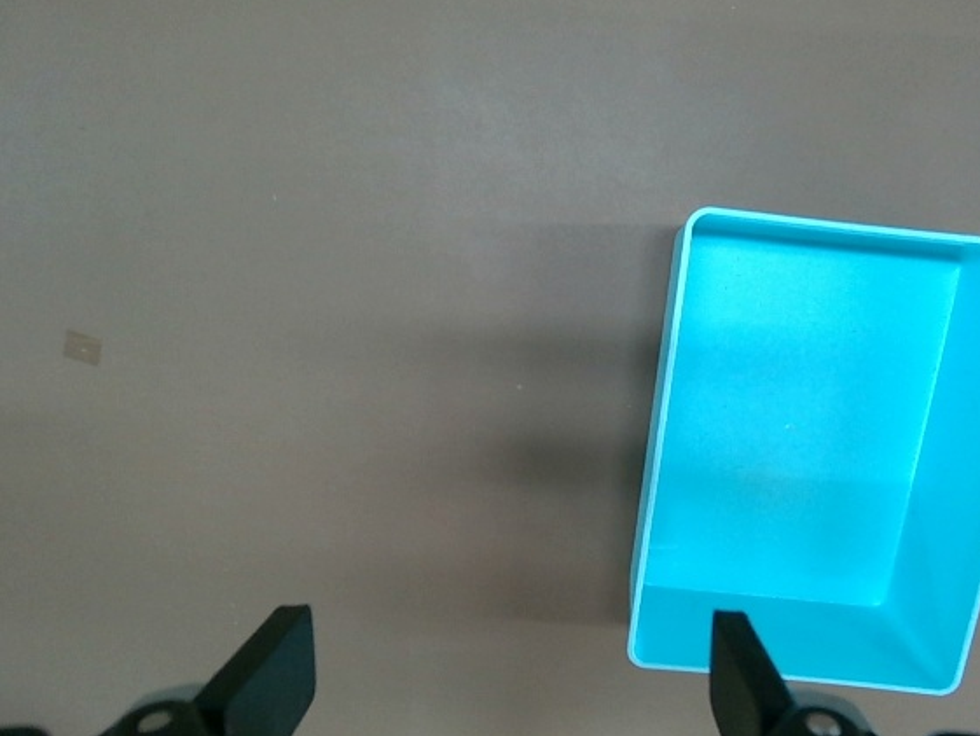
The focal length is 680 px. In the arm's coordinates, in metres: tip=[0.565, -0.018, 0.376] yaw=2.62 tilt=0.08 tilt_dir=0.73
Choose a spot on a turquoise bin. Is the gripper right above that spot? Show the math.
Turquoise bin: pixel (848, 383)
Going straight down, the gripper lands at: (556, 367)
Error right in the image ≈ 0.230 m
Error up in the image ≈ -0.014 m
Image right, in the arm's axes = (cos(yaw), sin(yaw)) = (cos(2.62), sin(2.62)) = (-0.867, 0.498)
Image up, in the arm's axes = (-sin(yaw), cos(yaw)) = (-0.498, -0.867)
Move = error right × image right + error up × image up = 0.230 × (-0.867, 0.498) + (-0.014) × (-0.498, -0.867) = (-0.192, 0.127) m
Target = tip + move = (0.565, -0.018) + (-0.192, 0.127) = (0.373, 0.109) m
Distance to move = √((-0.192)² + 0.127²) = 0.230 m
Lined up (within 0.02 m)? 0.230 ≥ 0.02, so no
